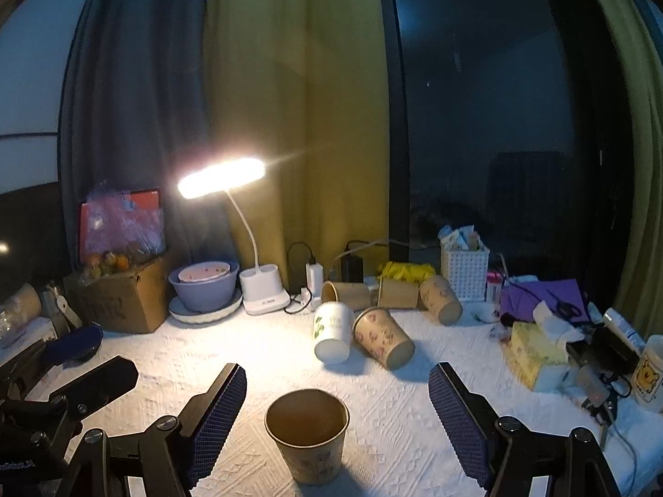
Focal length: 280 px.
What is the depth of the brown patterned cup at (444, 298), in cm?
52.4
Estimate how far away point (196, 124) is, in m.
0.466
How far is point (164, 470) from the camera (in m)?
0.051
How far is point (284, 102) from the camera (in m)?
0.488
